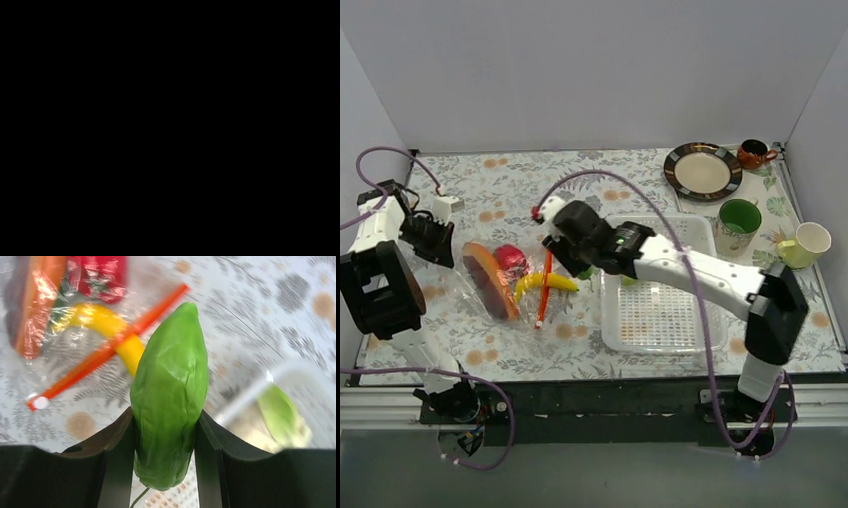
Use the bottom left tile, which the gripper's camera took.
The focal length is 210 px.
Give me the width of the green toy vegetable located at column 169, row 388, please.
Roughly 4.0 centimetres.

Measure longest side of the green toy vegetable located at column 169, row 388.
Roughly 11.3 centimetres.

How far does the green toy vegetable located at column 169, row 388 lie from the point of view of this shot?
Roughly 9.8 centimetres.

